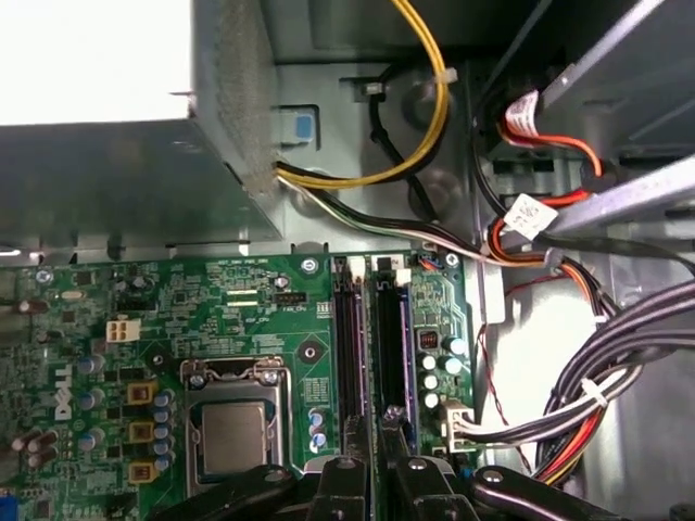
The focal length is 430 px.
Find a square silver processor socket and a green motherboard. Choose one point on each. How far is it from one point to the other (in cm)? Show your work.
Square silver processor socket: pixel (235, 440), depth ~ 20.4 cm
Green motherboard: pixel (160, 379), depth ~ 21.1 cm
Gap across the image ~ 4.7 cm
Depth gap = 21.1 - 20.4 = 0.7 cm
Total distance = sqrt(gap across the image**2 + depth gap**2) = sqrt(4.7**2 + 0.7**2) = 4.8 cm
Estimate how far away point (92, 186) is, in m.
0.117
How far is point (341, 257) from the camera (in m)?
0.218
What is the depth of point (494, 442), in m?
0.178
